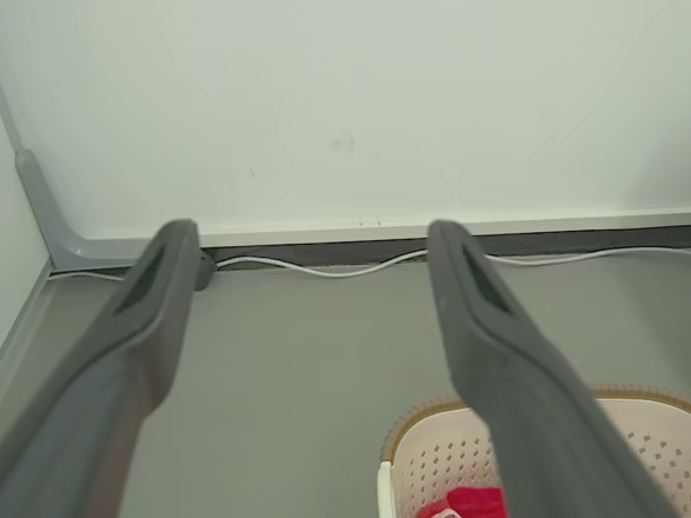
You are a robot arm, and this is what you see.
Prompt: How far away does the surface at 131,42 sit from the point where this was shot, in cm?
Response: 59.4

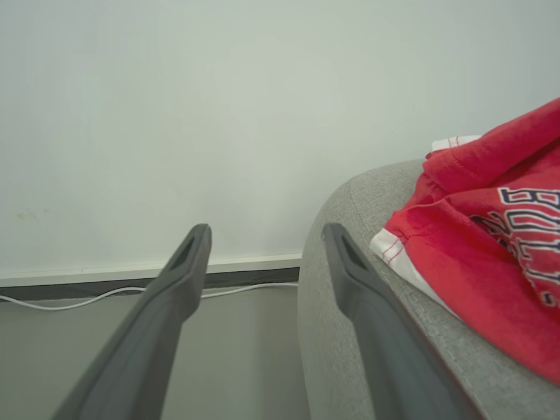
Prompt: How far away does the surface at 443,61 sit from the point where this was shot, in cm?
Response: 36.5

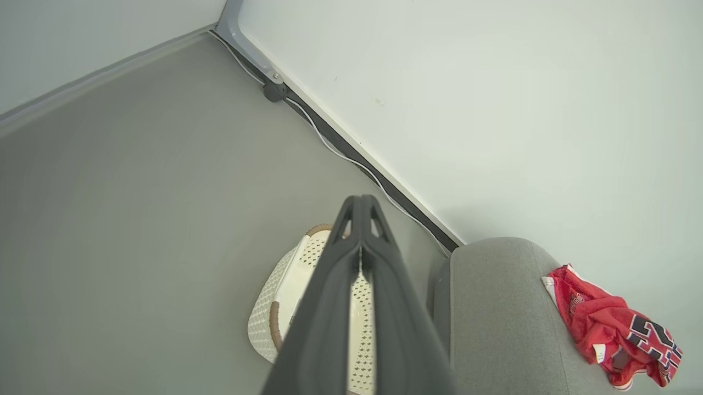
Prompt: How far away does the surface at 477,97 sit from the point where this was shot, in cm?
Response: 58.4

